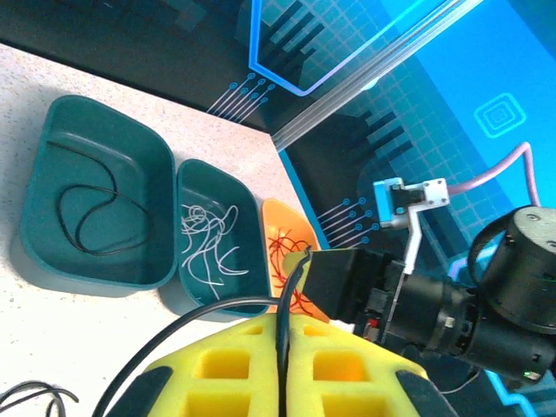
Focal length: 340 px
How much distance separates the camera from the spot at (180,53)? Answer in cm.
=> 58.4cm
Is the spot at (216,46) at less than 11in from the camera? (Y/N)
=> N
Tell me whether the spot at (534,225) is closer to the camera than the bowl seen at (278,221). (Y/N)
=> Y
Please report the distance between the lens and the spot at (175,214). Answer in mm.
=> 439mm
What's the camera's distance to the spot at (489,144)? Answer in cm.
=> 70.7cm
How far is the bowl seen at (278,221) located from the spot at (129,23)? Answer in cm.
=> 42.3cm
